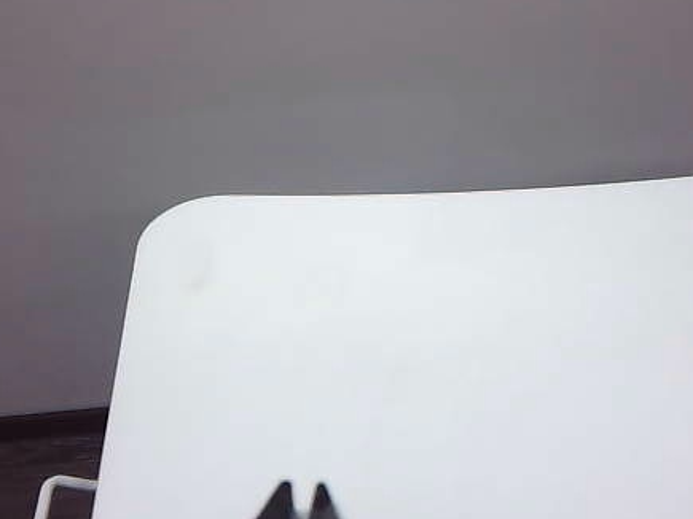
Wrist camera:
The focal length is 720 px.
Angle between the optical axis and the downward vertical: 49°
